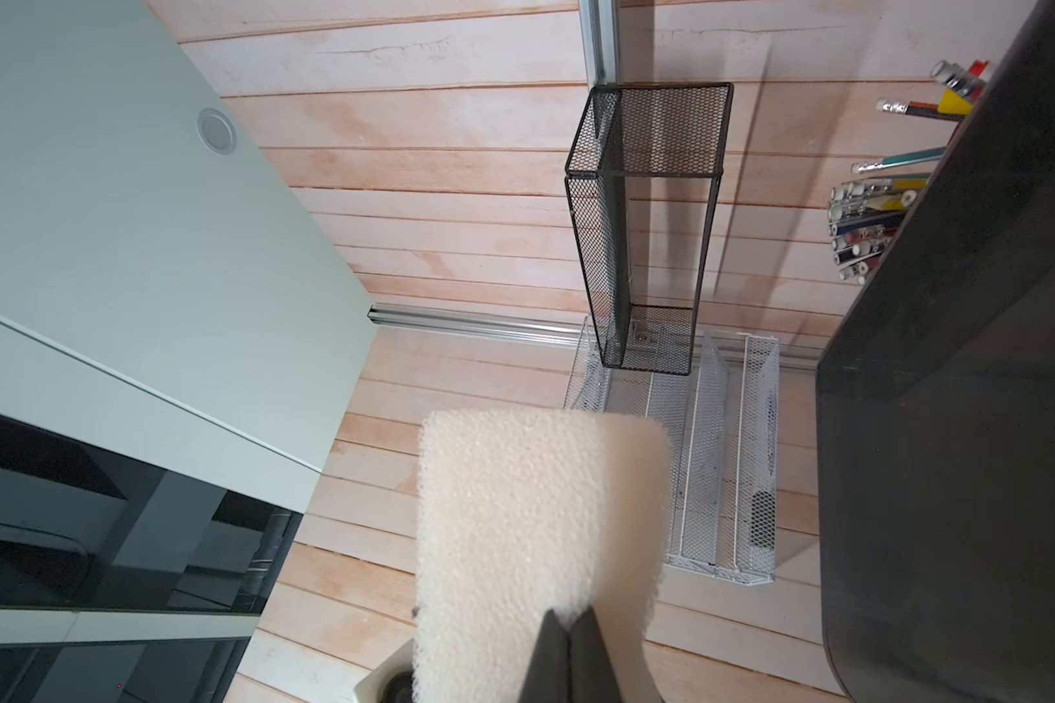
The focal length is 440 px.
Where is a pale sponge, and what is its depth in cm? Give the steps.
Position in the image: (542, 488)
Opposite edges: (416, 594), (654, 594)
Apparent size = 654 - 416 = 238 px
True size ≈ 5.4 cm
Depth = focal length * true size / apparent size = 440 * 5.4 / 238 = 10.0 cm
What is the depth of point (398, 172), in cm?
66.1
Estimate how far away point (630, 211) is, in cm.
60.5
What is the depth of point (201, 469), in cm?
67.4
